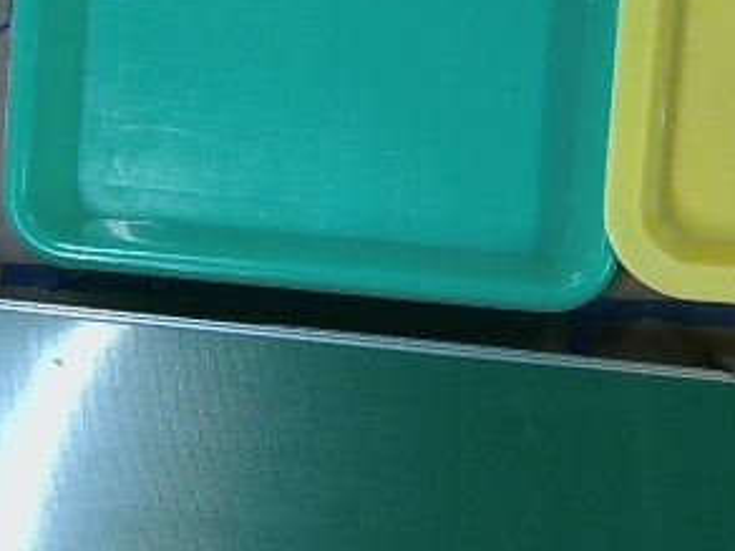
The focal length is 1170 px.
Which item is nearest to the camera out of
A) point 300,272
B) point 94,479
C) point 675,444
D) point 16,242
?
point 675,444

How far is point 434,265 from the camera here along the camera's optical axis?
0.477m

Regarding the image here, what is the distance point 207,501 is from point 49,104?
0.584ft

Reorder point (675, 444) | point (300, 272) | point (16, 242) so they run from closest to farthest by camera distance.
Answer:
point (675, 444) < point (300, 272) < point (16, 242)

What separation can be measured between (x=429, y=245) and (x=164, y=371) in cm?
12.3

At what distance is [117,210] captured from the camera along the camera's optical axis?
1.662 feet

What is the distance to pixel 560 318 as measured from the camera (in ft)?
1.602

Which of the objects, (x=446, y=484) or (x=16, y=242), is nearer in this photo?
(x=446, y=484)

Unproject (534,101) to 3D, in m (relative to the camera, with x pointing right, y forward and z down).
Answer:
(0.069, 0.481, -0.072)

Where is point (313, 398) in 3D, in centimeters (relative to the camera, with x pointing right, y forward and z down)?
(-2.0, 43.2, 4.5)

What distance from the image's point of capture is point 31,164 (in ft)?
1.605

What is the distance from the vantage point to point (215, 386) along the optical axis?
1.430 feet

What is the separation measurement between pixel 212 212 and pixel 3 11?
12.3cm

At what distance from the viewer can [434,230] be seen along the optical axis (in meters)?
0.490

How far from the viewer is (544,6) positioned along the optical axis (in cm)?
47.7

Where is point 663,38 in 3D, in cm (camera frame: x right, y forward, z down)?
(11.7, 45.6, -9.4)

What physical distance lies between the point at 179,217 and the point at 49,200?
5.3 centimetres

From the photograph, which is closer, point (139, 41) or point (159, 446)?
point (159, 446)

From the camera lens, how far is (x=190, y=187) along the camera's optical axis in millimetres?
502

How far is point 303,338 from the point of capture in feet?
1.414

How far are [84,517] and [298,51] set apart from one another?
20.4cm

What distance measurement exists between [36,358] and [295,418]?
0.325 ft

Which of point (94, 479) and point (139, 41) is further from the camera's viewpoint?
point (139, 41)
